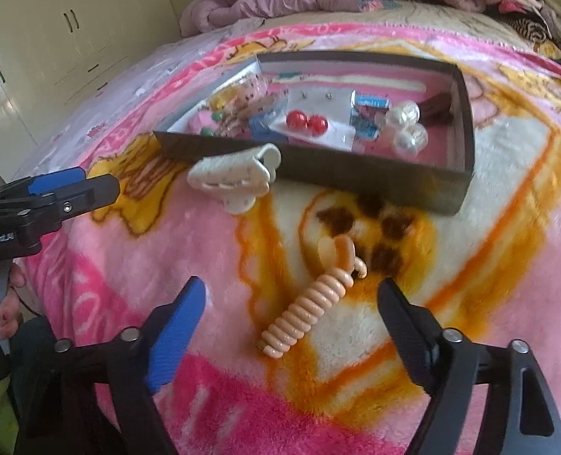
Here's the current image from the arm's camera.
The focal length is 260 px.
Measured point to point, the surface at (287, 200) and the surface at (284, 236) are 0.031 m apart.
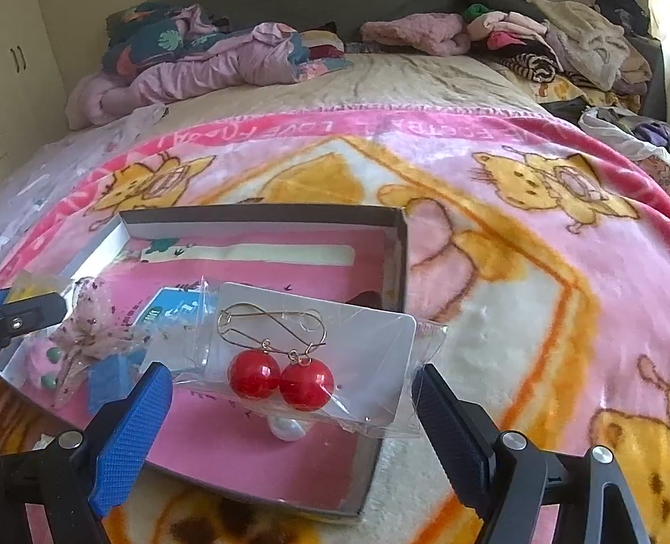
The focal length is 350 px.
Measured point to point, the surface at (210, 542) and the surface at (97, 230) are 0.416 m apart.
